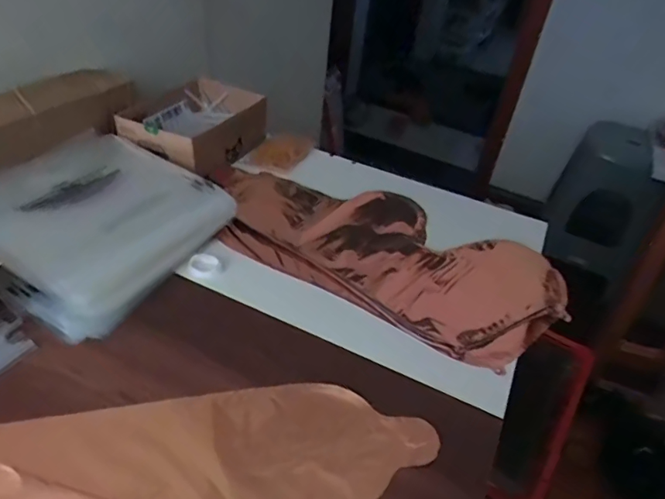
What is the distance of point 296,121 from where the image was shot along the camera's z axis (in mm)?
1290

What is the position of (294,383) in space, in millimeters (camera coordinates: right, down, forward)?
(-33, 116, 419)

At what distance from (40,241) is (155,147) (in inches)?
7.84

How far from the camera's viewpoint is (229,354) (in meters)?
0.434

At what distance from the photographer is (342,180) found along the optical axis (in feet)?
2.558

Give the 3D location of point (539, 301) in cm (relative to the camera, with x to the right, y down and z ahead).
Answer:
(23.2, 5.8, 54.0)

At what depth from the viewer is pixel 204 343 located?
44.1cm

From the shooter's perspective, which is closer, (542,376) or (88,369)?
(88,369)

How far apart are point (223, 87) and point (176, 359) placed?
0.478 meters

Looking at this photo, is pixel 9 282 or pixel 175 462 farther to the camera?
pixel 9 282

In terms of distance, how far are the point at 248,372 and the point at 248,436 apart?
0.063m

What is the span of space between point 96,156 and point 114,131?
63 mm

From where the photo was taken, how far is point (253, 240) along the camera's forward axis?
56.1 centimetres

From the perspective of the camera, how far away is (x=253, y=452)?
1.195 feet

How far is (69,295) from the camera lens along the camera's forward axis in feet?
1.434

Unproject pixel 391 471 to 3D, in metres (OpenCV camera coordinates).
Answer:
(0.044, 0.167, 0.364)

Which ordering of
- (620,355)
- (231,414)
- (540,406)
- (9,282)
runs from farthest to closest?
(620,355) → (540,406) → (9,282) → (231,414)

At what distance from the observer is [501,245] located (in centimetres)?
59.2

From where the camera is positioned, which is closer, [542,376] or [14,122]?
[14,122]

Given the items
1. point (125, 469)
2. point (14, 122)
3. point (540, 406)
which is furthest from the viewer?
point (540, 406)

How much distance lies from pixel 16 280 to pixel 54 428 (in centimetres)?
16.1

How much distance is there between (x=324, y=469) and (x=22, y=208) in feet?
1.311

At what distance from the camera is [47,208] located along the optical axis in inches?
20.05
